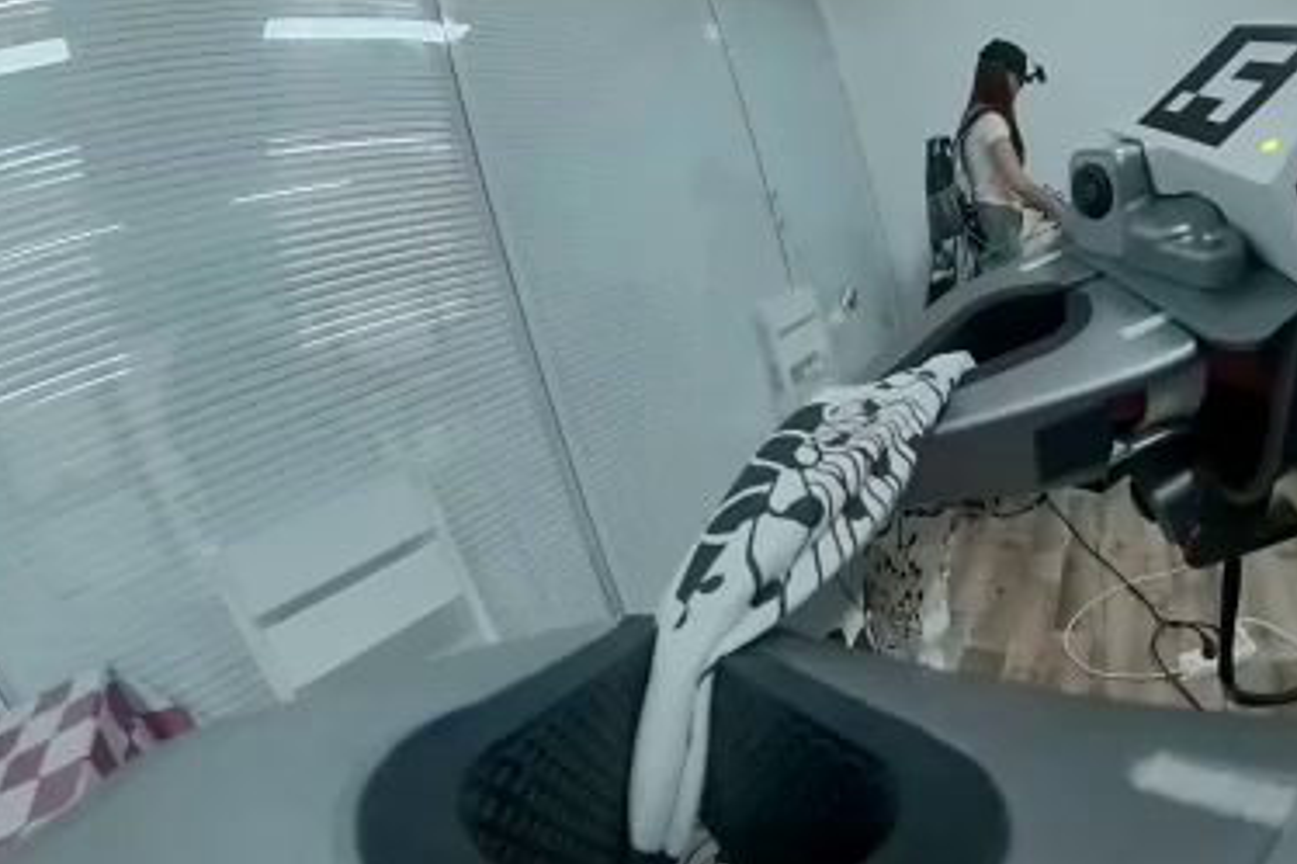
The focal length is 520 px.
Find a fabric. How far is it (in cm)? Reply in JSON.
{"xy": [809, 497], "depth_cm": 9.6}
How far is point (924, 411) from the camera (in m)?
0.12
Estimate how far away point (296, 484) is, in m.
0.74
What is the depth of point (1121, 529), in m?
1.17
